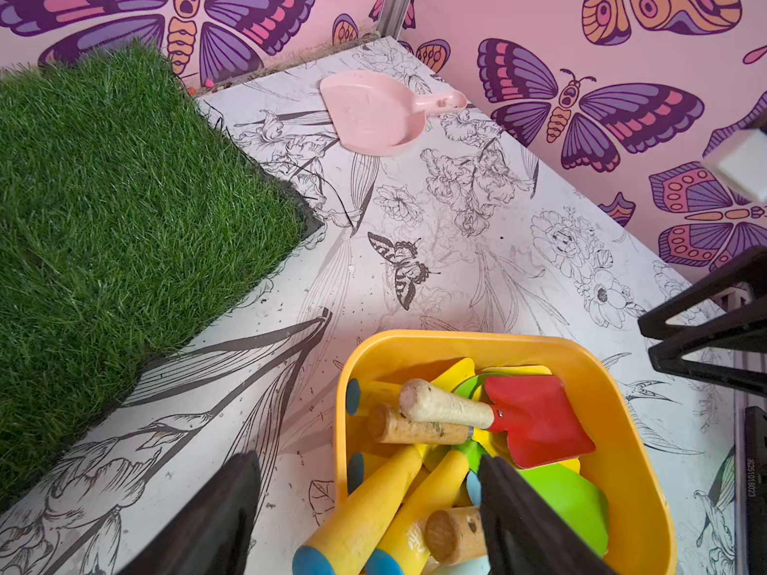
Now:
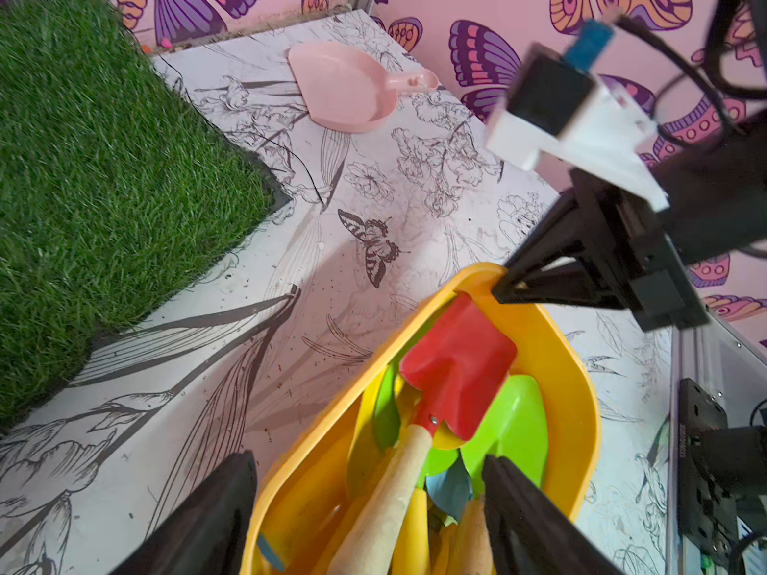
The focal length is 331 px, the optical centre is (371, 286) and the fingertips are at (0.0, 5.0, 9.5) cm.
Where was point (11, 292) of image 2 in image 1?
[74, 320]
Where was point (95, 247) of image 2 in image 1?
[146, 276]
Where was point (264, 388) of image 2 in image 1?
[297, 411]
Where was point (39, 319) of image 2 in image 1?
[98, 344]
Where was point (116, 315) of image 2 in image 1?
[163, 340]
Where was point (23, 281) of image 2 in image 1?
[85, 310]
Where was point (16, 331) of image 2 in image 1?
[78, 356]
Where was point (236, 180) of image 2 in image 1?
[271, 209]
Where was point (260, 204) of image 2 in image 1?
[294, 231]
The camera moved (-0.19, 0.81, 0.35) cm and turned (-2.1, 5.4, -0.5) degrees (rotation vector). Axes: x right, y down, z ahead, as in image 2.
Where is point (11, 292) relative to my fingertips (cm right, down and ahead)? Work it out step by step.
Match in image 1: (74, 320)
Lens distortion: small, but non-square pixels can throw off triangulation
Depth ≈ 18.6 cm
Right of the camera = (x - centre x) · depth / focal length = (11 - 371) · 18.6 / 331 = -20.2 cm
Down from the camera = (y - centre y) · depth / focal length = (292 - 286) · 18.6 / 331 = 0.3 cm
From the fingertips = (right, down, depth) - fingertips = (-20.2, 0.3, 18.6) - (0.0, 5.0, 9.5) = (-20.2, -4.7, 9.1) cm
Between the fingers? no
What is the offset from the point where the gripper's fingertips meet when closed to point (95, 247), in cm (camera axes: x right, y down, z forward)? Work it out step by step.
Match in image 1: (146, 276)
Lens distortion: small
Corrected for the turn = (146, 276) rotated by (2.1, -5.4, 0.5) degrees = (97, 260)
Disparity in y = 260 - 247 = 13 px
Pixels from centre = 260 - 286 = -26 px
Depth = (focal length · move down - pixels from centre · move ahead) / disparity = (331 · 0.81 - (-26) · 0.35) / 13 = (268.11 - (-9.1)) / 13 = 277.21 / 13 = 21.3 cm
Right of the camera = (x - centre x) · depth / focal length = (95 - 371) · 21.3 / 331 = -17.8 cm
Down from the camera = (y - centre y) · depth / focal length = (247 - 286) · 21.3 / 331 = -2.5 cm
From the fingertips = (right, down, depth) - fingertips = (-17.8, -2.5, 21.3) - (0.0, 5.0, 9.5) = (-17.8, -7.5, 11.8) cm
Between the fingers? no
